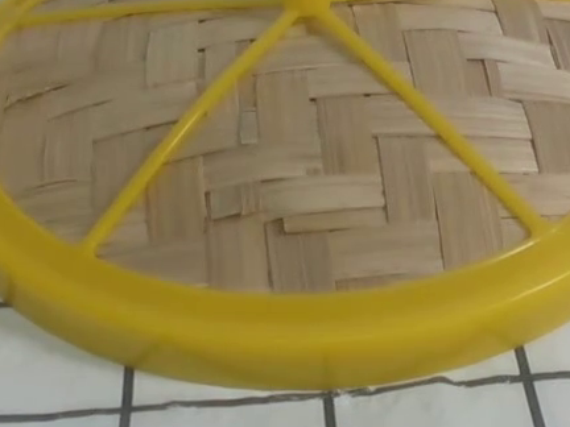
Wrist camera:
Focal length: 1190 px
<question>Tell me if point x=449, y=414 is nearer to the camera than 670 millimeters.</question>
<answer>Yes.</answer>
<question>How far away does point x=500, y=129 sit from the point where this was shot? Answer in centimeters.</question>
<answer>Depth: 31.0 centimeters.</answer>
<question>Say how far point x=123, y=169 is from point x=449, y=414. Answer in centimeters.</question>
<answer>10.6 centimeters or so.</answer>
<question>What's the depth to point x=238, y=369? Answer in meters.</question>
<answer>I'd estimate 0.282 meters.</answer>
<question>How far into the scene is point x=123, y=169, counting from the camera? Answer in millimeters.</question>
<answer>Close to 312 millimeters.</answer>
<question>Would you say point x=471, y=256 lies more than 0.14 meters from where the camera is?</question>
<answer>Yes.</answer>
